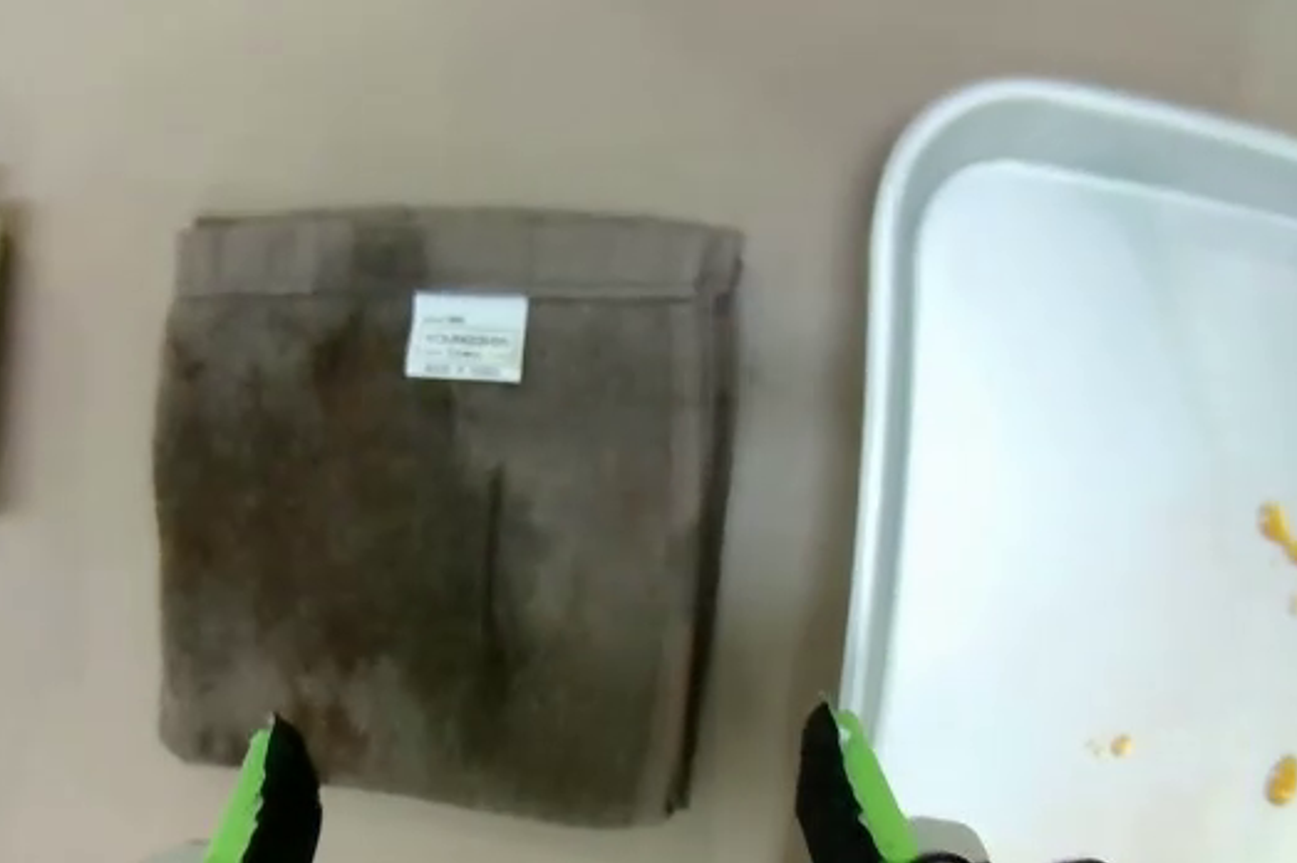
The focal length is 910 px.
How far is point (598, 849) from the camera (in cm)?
25.0
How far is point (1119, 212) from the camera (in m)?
0.22
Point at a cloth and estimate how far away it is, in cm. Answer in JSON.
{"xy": [450, 529], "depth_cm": 24.4}
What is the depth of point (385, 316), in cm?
24.2
